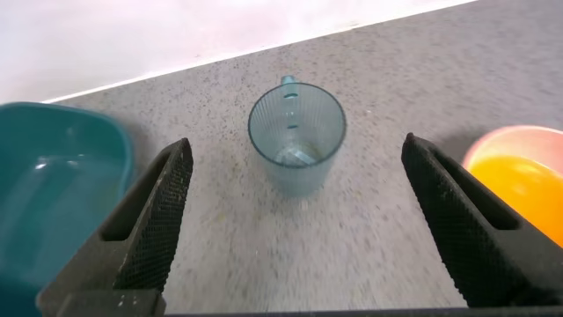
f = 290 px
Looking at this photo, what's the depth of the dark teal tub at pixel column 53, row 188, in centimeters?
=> The depth is 35 centimeters.
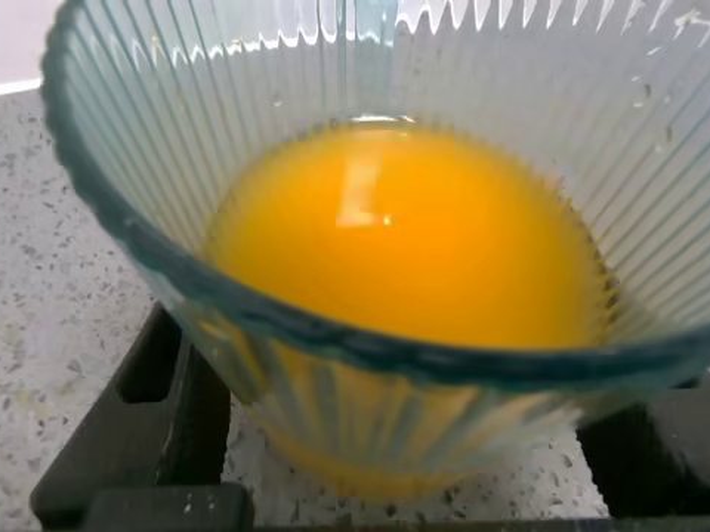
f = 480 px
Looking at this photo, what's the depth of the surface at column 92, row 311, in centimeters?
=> The depth is 16 centimeters.
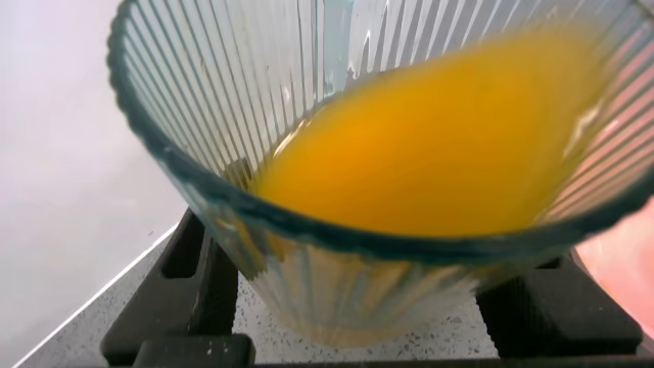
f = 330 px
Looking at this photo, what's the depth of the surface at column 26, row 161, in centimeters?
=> The depth is 26 centimeters.
